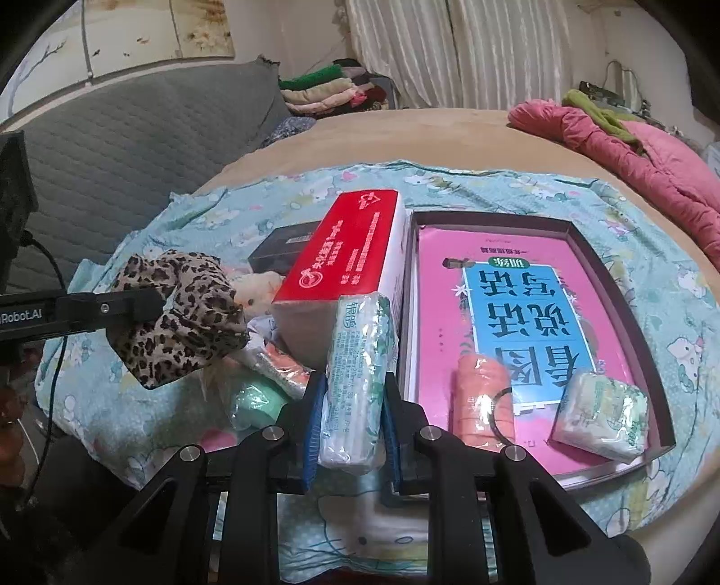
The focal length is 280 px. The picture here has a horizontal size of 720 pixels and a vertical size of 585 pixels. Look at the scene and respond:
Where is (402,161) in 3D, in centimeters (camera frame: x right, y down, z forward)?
(10.4, -32.0, 54.3)

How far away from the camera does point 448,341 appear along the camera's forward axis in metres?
0.219

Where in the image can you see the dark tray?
(624,315)

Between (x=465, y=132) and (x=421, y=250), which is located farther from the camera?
(x=465, y=132)

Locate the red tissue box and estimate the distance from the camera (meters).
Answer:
(351, 252), 0.194 meters

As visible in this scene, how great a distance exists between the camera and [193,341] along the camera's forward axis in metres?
0.136

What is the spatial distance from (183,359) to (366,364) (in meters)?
0.105

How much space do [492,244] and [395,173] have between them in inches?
12.40

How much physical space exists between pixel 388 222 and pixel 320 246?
6.1 centimetres

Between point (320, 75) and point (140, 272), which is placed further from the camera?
point (320, 75)

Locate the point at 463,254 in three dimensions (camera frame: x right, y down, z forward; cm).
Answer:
(12.2, -6.1, 29.4)

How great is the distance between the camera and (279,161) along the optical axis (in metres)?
0.774

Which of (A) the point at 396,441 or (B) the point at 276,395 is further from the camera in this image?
(B) the point at 276,395

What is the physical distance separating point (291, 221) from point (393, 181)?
0.704ft

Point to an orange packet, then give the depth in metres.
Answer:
(482, 405), 0.157 metres

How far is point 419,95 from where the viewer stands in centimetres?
203.0

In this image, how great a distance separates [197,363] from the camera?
0.460ft

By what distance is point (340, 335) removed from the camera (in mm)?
116

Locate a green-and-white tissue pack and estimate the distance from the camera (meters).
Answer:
[358, 374], 0.104 meters

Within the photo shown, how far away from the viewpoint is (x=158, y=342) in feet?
0.413

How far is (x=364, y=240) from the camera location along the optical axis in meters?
0.205
